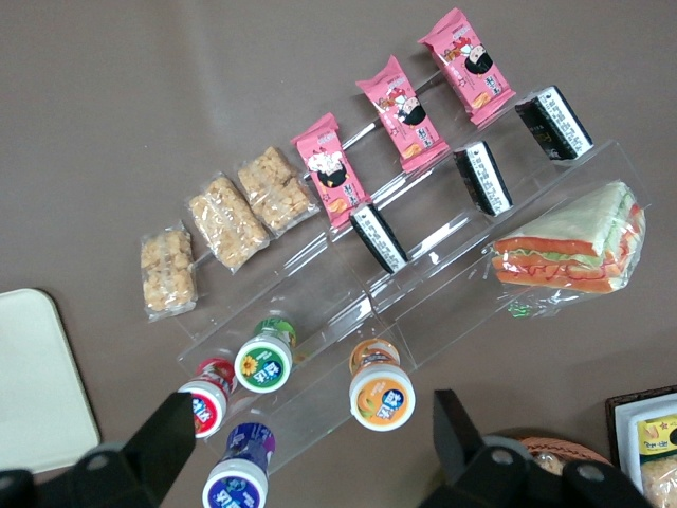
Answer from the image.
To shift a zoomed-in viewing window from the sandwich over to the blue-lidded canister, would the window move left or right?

Left.

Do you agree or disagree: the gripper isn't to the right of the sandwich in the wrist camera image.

Agree.

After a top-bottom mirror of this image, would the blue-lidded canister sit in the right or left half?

Left.

